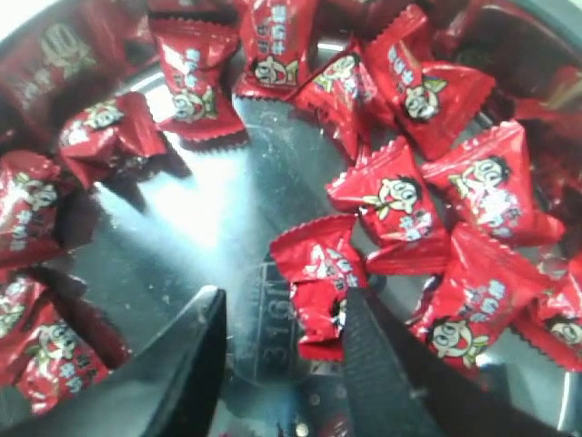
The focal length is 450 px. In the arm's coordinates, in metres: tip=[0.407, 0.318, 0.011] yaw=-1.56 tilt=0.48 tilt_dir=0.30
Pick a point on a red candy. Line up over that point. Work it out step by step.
Red candy: at (484, 177)
Going straight down, the gripper lands at: (293, 311)
Error right in the image ≈ 0.054 m
Error up in the image ≈ 0.039 m
Image right, in the arm's axes = (cos(yaw), sin(yaw)) = (cos(-1.56), sin(-1.56)) = (0.011, -1.000)
Image up, in the arm's axes = (-sin(yaw), cos(yaw)) = (1.000, 0.011)
Move = error right · image right + error up · image up = 0.054 · (0.011, -1.000) + 0.039 · (1.000, 0.011) = (0.040, -0.054) m
New position = tip + move = (0.407, 0.318) + (0.040, -0.054) = (0.447, 0.264) m
Length of the move = √(0.040² + (-0.054)²) = 0.067 m
Lined up already (within 0.02 m)? 0.067 ≥ 0.02, so no
